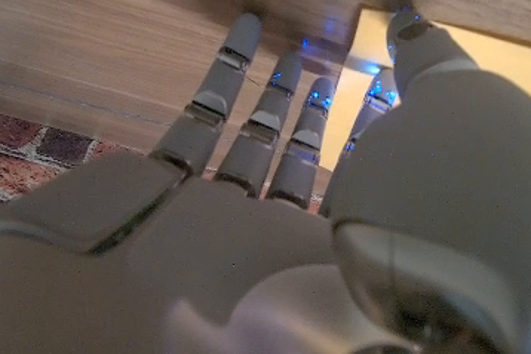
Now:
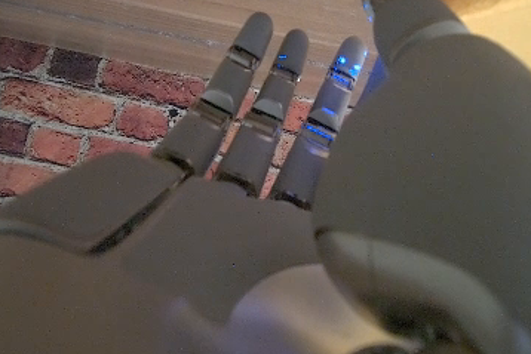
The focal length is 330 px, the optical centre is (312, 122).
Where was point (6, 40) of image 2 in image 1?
[0, 117]
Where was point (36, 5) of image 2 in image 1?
[52, 93]
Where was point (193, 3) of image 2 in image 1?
hidden
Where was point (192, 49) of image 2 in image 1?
hidden
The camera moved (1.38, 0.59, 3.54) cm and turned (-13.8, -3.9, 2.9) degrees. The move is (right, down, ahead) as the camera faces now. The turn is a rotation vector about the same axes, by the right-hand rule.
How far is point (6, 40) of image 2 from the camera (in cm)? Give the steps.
In image 1: (0, 117)
Lens distortion: small, but non-square pixels can throw off triangulation
Depth ≈ 58.6 cm
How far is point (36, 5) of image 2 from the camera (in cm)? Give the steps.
In image 1: (52, 93)
Lens distortion: small, but non-square pixels can throw off triangulation
Depth ≈ 34.7 cm
